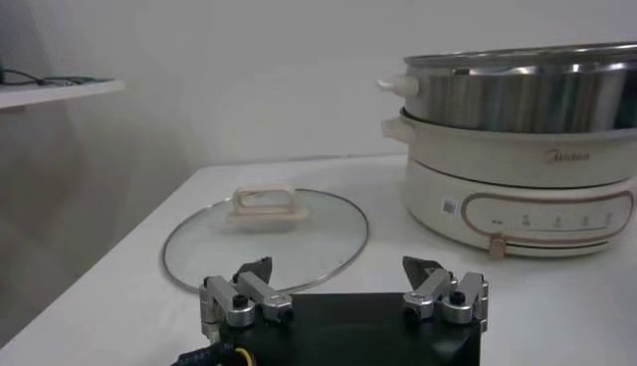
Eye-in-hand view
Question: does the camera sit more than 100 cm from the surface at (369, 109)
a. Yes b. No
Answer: b

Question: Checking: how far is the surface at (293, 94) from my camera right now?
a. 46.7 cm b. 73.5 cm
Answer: b

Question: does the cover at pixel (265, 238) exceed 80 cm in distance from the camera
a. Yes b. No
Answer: b

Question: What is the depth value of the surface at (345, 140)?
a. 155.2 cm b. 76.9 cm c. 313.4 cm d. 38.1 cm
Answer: b

